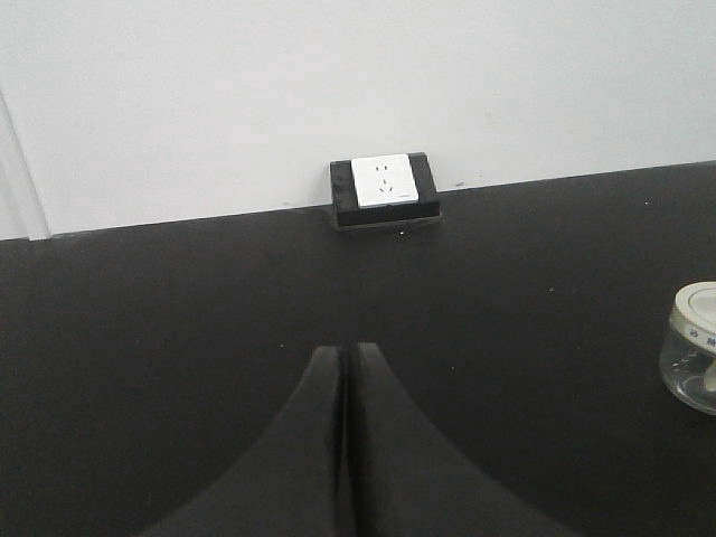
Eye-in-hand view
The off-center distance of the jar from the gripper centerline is 26.0 centimeters right.
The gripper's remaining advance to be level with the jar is 24.4 centimeters.
